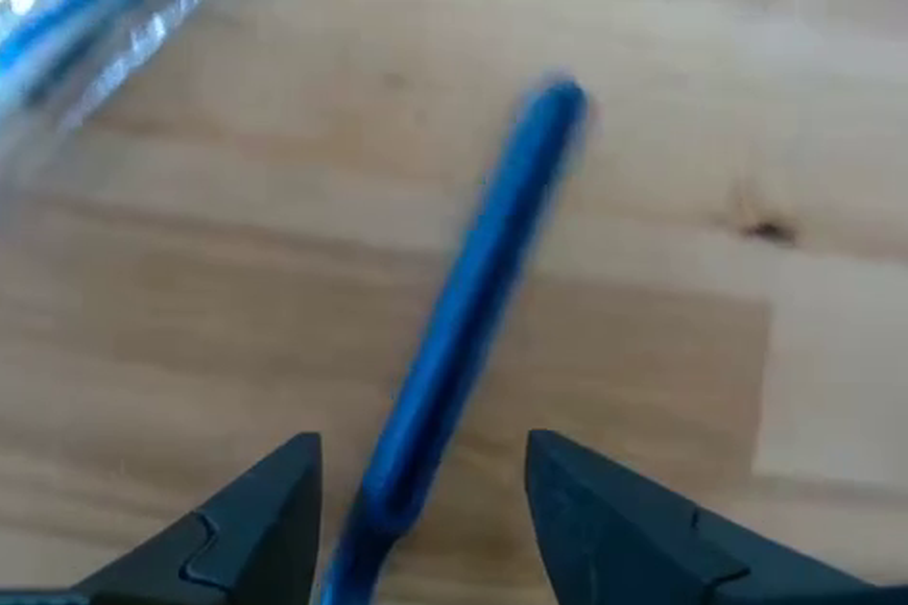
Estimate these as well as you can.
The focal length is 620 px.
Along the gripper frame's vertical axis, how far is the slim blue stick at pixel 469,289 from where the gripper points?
up 2.5 cm

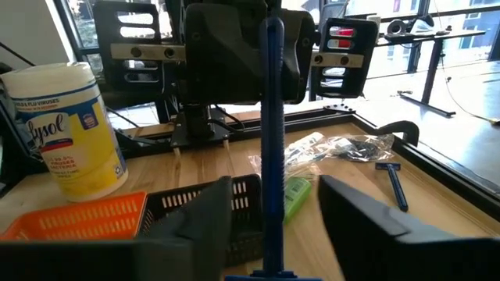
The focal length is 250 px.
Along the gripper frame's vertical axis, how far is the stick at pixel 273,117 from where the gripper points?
up 2.9 cm

